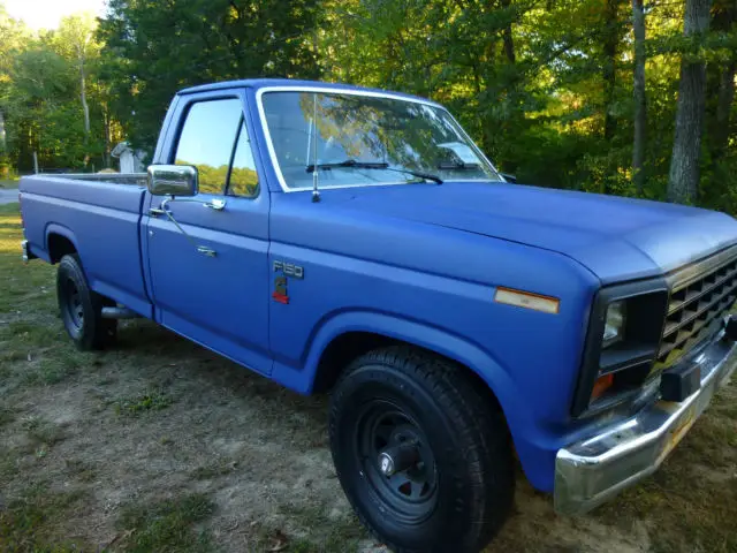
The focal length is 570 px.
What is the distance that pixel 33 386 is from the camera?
13.7 feet

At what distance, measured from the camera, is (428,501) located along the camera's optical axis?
7.45 feet

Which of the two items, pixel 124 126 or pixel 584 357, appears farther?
pixel 124 126

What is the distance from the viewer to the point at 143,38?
1811cm

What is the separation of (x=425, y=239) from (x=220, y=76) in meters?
16.8

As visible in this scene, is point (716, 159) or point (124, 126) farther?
point (124, 126)

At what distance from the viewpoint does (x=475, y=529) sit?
2059 mm

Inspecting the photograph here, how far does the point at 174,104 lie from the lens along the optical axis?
369 centimetres

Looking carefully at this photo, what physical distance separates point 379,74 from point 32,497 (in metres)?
13.6

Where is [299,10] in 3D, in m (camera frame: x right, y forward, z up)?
(-2.27, 18.91, 8.79)

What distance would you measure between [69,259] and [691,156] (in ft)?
27.1

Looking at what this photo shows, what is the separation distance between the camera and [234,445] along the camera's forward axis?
3.33 meters

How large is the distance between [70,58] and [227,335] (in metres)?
60.6

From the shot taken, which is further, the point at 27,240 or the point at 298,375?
the point at 27,240

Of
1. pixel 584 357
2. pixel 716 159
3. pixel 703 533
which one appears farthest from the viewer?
pixel 716 159

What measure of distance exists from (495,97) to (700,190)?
371cm

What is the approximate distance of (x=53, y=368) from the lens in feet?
14.6

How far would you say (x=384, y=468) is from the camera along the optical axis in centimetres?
233

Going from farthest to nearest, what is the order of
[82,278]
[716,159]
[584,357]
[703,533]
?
[716,159]
[82,278]
[703,533]
[584,357]

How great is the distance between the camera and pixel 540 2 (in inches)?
428

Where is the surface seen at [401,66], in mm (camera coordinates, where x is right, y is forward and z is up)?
(782, 13609, 5008)

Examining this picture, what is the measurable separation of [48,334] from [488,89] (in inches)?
326

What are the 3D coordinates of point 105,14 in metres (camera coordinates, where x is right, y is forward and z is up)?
(-9.93, 21.56, 9.89)
